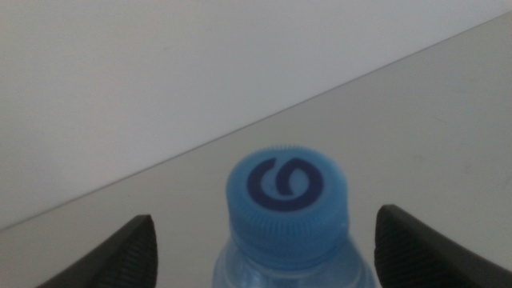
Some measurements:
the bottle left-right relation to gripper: Right.
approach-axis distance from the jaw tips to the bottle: 0.116 m.
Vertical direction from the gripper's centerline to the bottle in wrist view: Down.
